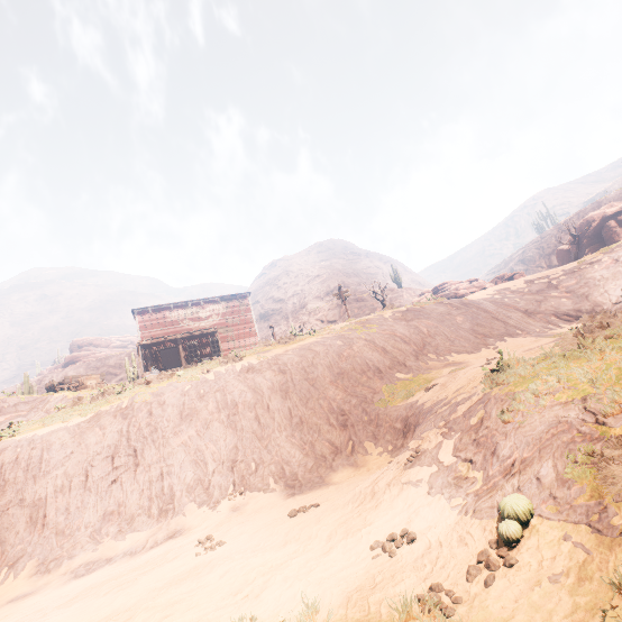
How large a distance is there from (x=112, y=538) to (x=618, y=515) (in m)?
13.3

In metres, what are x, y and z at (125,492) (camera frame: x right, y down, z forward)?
(-6.43, 6.31, 13.04)

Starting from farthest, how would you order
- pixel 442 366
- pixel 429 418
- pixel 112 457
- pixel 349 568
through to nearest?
pixel 442 366 → pixel 112 457 → pixel 429 418 → pixel 349 568

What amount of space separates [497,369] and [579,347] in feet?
6.85

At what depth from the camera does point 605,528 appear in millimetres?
3338

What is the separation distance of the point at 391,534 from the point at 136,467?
36.7 feet

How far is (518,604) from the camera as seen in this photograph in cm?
331

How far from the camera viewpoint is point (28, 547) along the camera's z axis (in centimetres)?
1198

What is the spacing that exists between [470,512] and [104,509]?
1249cm

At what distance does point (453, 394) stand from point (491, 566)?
6224 millimetres

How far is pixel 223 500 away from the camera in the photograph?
12.0 metres

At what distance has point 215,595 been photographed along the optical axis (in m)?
5.96

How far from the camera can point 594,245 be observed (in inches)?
1377

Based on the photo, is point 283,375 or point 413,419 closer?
point 413,419

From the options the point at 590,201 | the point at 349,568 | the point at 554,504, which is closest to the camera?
the point at 554,504

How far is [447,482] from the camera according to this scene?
6.29 m

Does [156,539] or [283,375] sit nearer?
[156,539]

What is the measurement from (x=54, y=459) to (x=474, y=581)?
15058mm

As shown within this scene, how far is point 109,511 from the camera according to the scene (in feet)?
41.3

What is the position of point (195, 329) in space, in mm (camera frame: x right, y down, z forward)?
(-10361, 1687, 33265)

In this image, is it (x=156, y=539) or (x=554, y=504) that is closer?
(x=554, y=504)

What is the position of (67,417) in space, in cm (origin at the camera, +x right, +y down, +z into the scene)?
(-1059, 464, 1644)

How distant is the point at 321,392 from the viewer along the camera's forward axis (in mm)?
15933
